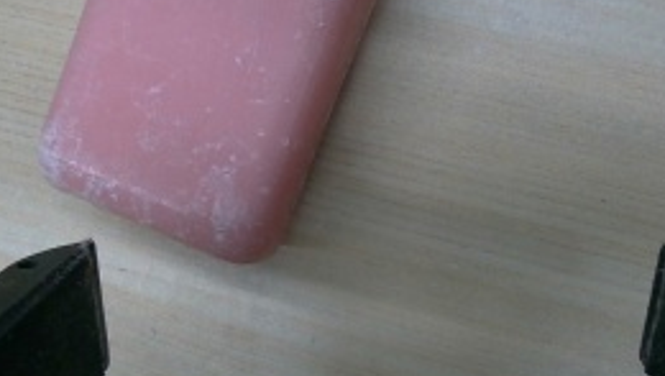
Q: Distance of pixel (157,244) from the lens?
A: 141 millimeters.
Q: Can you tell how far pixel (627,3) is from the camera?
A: 125 millimeters.
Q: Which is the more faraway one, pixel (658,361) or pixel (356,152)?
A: Pixel (356,152).
